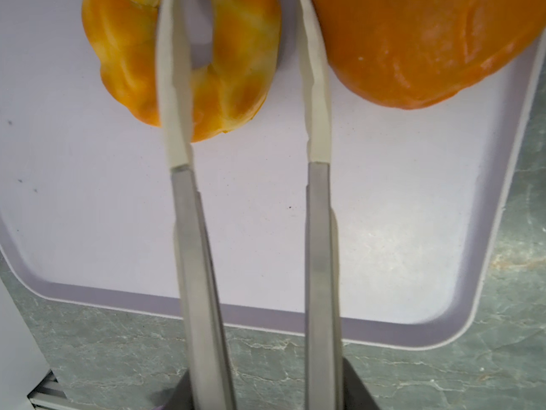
Quick sanity check: is the braided bread located at (231, 83) closer than 20 cm to the end effector tips?
Yes.
